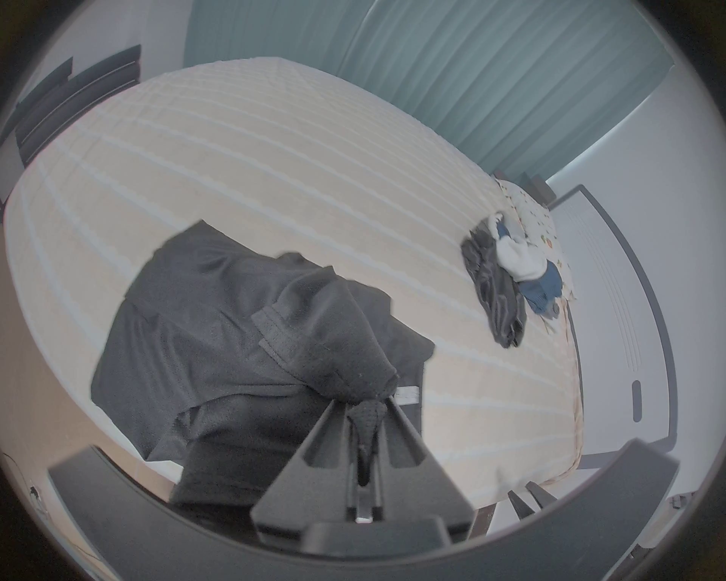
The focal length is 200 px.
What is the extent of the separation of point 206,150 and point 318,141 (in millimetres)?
218

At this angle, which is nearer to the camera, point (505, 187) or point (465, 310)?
point (465, 310)

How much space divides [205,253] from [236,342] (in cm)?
9.5

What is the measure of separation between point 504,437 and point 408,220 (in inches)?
17.26

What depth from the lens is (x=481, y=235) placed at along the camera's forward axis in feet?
1.20

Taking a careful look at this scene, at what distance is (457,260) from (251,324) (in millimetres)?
370

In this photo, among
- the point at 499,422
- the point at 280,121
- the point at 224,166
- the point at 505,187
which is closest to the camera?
the point at 224,166

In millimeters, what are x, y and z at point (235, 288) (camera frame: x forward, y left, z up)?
(161, 116, 2)

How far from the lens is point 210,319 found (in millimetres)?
145

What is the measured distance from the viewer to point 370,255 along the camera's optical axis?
274 millimetres

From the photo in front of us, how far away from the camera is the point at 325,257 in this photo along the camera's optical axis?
9.53 inches

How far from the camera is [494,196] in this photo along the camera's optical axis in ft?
2.40

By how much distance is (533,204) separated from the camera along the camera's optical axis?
846 mm

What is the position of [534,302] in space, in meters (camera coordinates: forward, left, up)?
(0.467, -0.511, -0.035)

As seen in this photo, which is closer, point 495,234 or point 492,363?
point 492,363

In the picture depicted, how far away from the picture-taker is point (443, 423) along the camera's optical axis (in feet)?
0.71

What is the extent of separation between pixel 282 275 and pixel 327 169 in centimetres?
24.6

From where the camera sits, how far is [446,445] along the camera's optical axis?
204 mm

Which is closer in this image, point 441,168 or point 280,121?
point 280,121

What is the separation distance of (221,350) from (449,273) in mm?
351

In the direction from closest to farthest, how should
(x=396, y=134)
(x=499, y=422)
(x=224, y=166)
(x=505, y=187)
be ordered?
1. (x=224, y=166)
2. (x=499, y=422)
3. (x=396, y=134)
4. (x=505, y=187)

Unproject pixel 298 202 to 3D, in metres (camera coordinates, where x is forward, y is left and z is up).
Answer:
(0.258, 0.091, 0.126)

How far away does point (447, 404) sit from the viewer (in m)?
0.23
